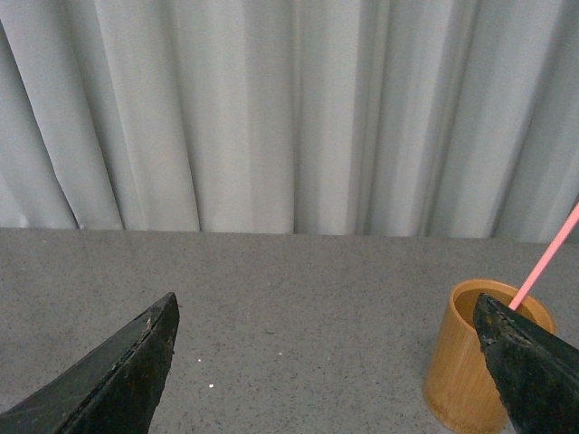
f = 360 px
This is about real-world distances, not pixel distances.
Q1. Any idea how far the point at 98,67 is from the point at 348,415?
A1. approximately 57.7 cm

Q2. What's the depth of the point at 348,415 in this frame?
A2. approximately 36.0 cm

Q3. Which is further off, the point at 491,325 or the point at 412,353?
A3. the point at 412,353

